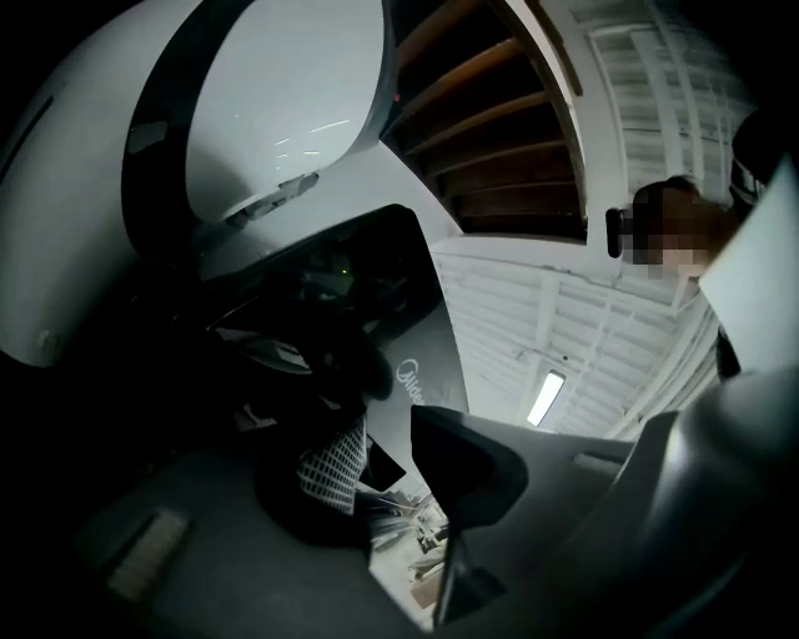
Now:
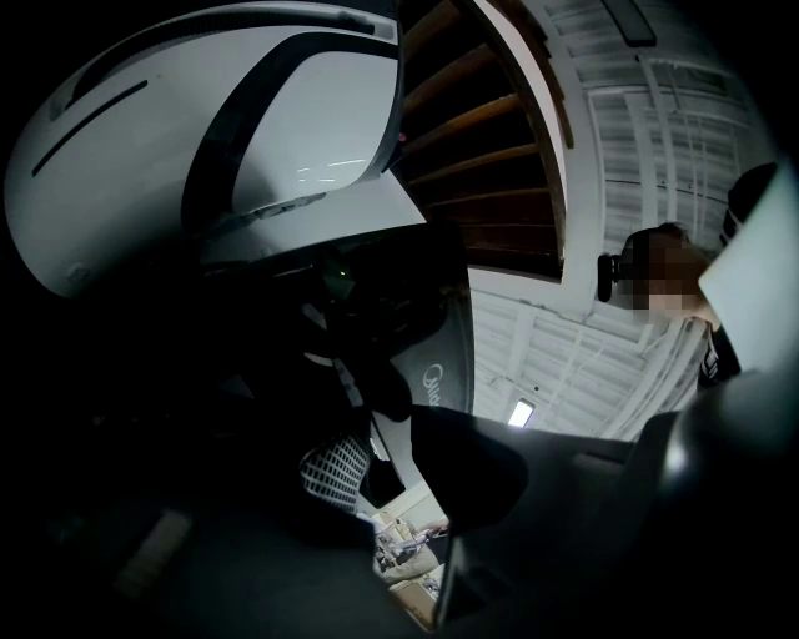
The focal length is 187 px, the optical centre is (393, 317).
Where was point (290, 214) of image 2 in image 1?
[285, 207]
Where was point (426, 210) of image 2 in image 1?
[430, 180]
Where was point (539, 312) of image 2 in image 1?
[565, 278]
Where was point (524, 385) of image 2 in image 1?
[553, 355]
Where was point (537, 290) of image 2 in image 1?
[561, 254]
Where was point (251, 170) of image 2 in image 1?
[208, 160]
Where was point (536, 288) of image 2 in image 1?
[560, 252]
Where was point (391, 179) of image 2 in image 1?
[386, 150]
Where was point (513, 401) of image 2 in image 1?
[543, 373]
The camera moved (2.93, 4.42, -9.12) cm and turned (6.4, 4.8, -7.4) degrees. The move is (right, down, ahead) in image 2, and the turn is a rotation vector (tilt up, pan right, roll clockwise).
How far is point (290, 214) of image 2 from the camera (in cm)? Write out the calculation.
Same point in image 1: (285, 207)
Lens distortion: too large to triangulate
Depth by eye ≈ 121.9 cm
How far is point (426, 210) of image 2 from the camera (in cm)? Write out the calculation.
Same point in image 1: (430, 180)
Lens distortion: too large to triangulate
Depth by eye ≈ 175.8 cm
